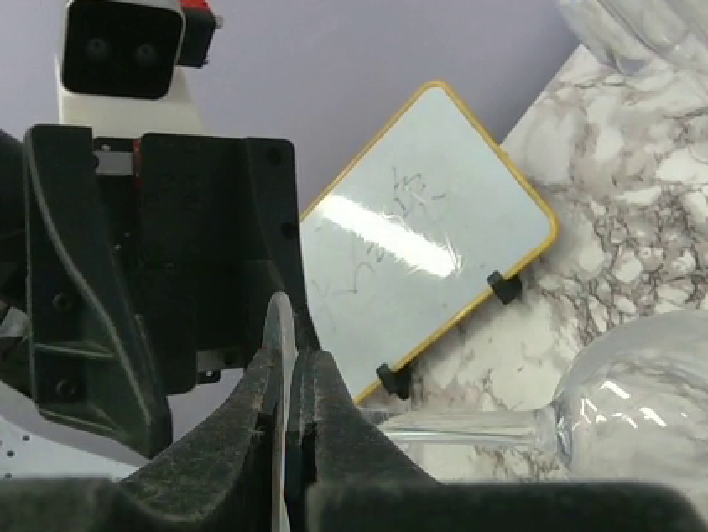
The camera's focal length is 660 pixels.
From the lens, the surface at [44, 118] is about 26 in away.
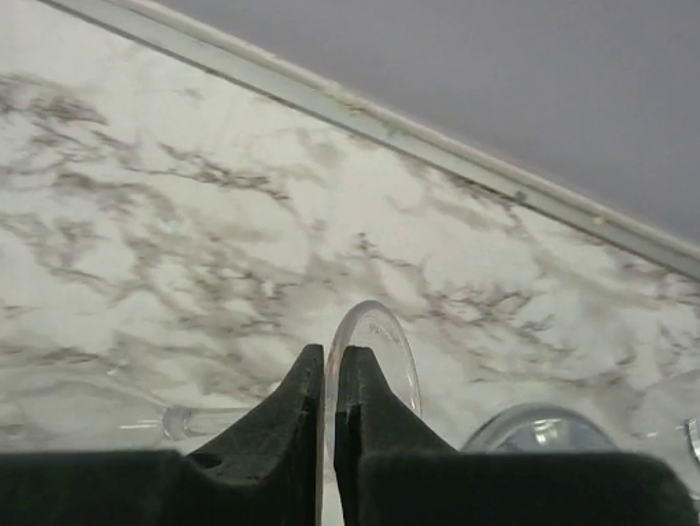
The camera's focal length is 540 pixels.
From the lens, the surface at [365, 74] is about 17 in away.
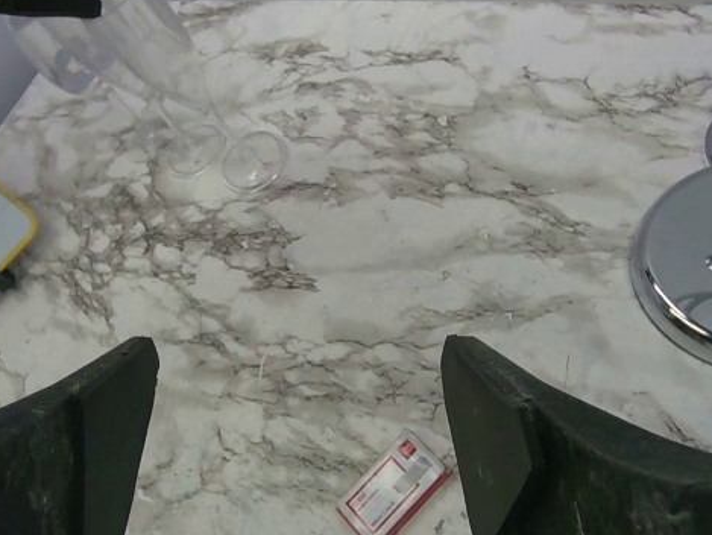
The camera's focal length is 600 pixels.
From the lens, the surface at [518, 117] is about 20 in away.
